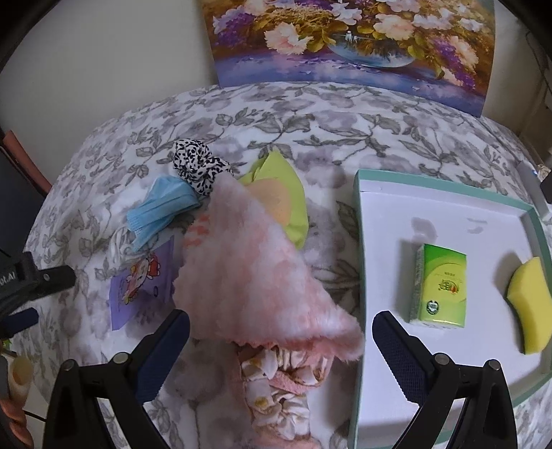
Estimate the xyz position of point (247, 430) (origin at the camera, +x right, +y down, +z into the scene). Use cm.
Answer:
(-2.3, 15.7, 11.2)

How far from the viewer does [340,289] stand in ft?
0.546

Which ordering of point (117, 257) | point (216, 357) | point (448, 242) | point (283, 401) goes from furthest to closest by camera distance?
point (117, 257) > point (448, 242) > point (216, 357) > point (283, 401)

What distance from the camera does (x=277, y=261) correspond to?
0.379 ft

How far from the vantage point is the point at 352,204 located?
0.207 metres

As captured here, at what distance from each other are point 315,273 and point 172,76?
0.572 metres

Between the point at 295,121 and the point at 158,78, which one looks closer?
the point at 295,121

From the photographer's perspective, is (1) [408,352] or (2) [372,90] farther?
(2) [372,90]

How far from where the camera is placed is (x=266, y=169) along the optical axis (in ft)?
0.676

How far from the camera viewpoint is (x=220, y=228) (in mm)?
145

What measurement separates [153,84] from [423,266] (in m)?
0.671

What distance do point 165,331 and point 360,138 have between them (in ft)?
0.943

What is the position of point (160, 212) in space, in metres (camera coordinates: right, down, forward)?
(-0.116, -0.014, 0.202)

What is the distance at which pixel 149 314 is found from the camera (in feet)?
0.566

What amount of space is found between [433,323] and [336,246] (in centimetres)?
10.5

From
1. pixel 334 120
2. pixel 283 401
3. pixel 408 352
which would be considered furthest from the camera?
pixel 334 120

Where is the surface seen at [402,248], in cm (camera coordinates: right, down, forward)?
(11.3, 1.9, 17.3)

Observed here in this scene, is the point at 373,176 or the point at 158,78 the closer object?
the point at 373,176

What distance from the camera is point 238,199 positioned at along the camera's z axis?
0.150 metres

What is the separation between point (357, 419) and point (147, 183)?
327mm

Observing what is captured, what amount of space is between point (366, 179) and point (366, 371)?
6.60 inches

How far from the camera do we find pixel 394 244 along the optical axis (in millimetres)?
177

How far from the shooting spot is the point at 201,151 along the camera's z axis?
8.47 inches
